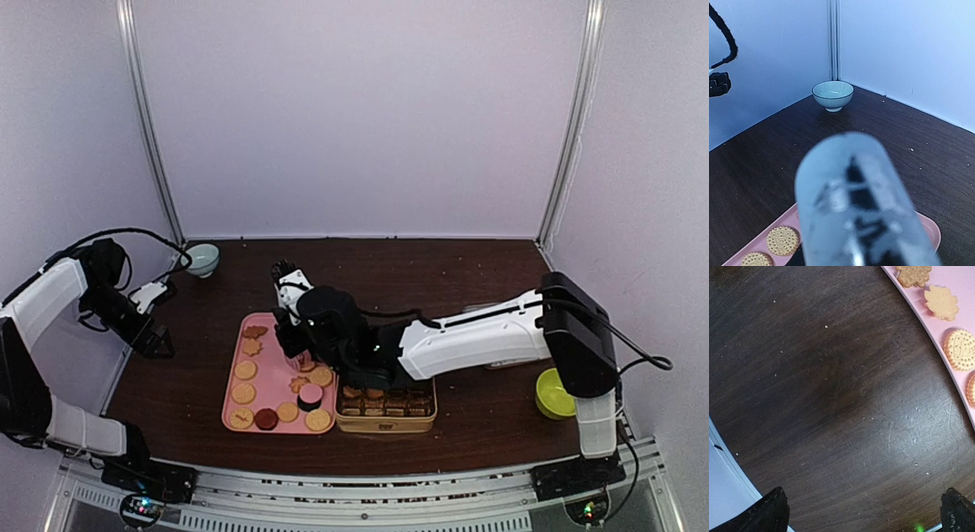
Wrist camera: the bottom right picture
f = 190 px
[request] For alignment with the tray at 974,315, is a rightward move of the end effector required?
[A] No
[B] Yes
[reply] B
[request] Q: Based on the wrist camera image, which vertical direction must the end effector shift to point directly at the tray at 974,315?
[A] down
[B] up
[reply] B
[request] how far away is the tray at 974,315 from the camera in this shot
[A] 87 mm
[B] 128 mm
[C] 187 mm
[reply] C
